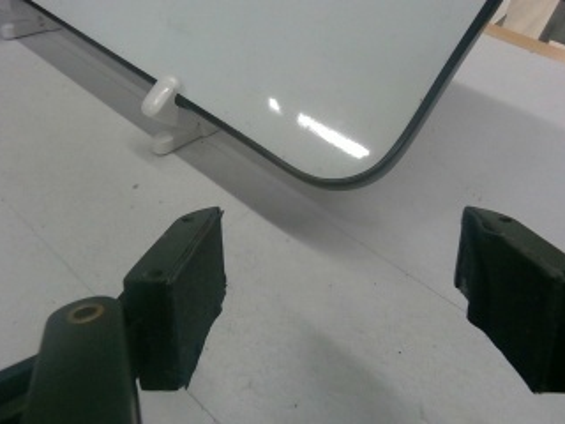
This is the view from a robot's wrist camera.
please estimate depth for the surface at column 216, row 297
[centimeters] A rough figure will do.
~9 centimeters.
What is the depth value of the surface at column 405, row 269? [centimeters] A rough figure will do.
~17 centimeters.
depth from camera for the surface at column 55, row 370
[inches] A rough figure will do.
~2 inches.
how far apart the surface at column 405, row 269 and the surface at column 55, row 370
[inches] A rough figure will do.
~6 inches.
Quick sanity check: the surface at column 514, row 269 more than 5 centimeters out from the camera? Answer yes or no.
Yes.
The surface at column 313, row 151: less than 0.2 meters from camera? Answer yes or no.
Yes.
